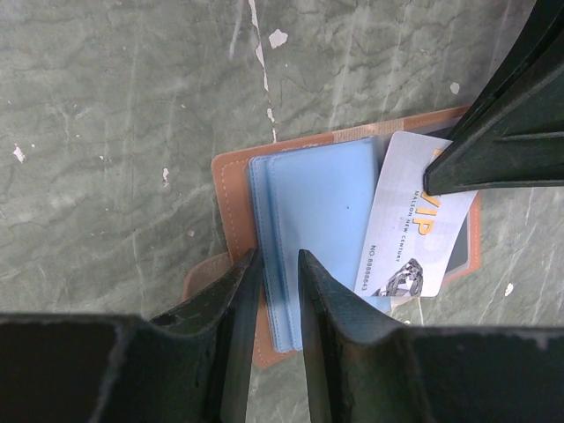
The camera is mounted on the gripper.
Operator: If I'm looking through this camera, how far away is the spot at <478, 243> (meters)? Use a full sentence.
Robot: The scene depth at the spot at <478, 243> is 0.230 m.
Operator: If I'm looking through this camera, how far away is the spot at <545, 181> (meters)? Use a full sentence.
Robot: The scene depth at the spot at <545, 181> is 0.150 m.
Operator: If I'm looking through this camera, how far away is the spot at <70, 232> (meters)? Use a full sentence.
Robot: The scene depth at the spot at <70, 232> is 0.124 m.
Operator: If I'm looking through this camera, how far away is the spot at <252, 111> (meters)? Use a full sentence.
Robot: The scene depth at the spot at <252, 111> is 0.145 m.
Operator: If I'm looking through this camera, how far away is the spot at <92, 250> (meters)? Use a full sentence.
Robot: The scene depth at the spot at <92, 250> is 0.128 m.
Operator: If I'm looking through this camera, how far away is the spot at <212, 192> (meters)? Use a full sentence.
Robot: The scene depth at the spot at <212, 192> is 0.144 m.
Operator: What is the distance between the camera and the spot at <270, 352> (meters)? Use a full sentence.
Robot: The picture puts the spot at <270, 352> at a depth of 0.171 m.
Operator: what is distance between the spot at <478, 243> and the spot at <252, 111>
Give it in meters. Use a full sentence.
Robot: In the real scene, the spot at <478, 243> and the spot at <252, 111> are separated by 0.178 m, point to point.
